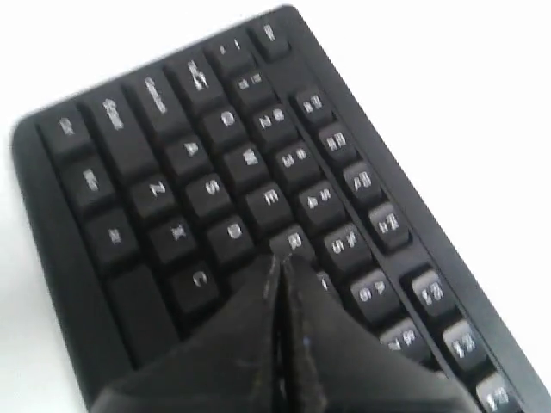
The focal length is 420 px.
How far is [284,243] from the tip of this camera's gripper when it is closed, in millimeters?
43

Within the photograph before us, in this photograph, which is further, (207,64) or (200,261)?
(207,64)

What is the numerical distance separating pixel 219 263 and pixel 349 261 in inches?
1.90

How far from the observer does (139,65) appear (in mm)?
206

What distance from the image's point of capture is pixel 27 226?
6.97 inches

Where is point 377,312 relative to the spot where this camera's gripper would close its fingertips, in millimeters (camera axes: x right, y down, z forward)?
(35, 11, 34)

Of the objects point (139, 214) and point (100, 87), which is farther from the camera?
point (100, 87)

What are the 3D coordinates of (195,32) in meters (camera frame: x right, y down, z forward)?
(-0.040, -0.079, 0.214)

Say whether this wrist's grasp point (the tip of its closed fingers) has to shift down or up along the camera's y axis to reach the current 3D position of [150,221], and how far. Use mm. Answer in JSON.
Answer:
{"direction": "up", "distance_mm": 22}

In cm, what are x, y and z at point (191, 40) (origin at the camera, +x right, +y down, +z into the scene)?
(-4.1, -7.5, 21.2)

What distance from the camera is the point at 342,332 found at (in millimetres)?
75

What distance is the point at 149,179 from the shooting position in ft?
0.548

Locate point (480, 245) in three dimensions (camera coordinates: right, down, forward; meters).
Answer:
(0.091, 0.025, 0.190)

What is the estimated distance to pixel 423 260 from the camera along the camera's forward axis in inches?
6.42

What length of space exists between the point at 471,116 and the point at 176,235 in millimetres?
152

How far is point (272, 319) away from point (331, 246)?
8.2 centimetres

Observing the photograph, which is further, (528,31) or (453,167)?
(528,31)

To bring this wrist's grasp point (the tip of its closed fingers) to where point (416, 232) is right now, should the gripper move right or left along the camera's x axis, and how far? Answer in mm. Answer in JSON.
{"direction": "right", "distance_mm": 54}

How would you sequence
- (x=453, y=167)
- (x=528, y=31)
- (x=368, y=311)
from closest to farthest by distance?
(x=368, y=311), (x=453, y=167), (x=528, y=31)

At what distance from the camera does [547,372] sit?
174 mm

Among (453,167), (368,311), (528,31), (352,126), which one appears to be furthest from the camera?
(528,31)

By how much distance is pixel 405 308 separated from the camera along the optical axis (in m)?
0.157

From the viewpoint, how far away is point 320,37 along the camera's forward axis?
217mm

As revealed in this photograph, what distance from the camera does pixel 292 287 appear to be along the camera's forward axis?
95mm

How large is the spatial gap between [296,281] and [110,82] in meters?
0.133
